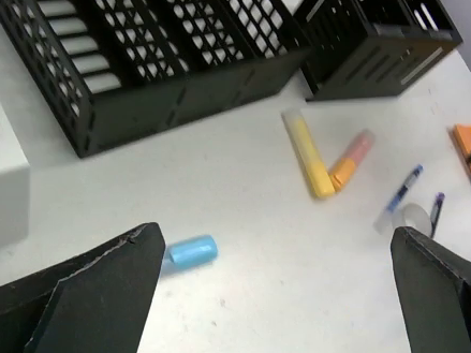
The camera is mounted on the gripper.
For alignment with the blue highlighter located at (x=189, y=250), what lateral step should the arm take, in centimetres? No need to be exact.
left 8
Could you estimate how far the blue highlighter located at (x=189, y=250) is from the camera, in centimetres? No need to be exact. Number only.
37
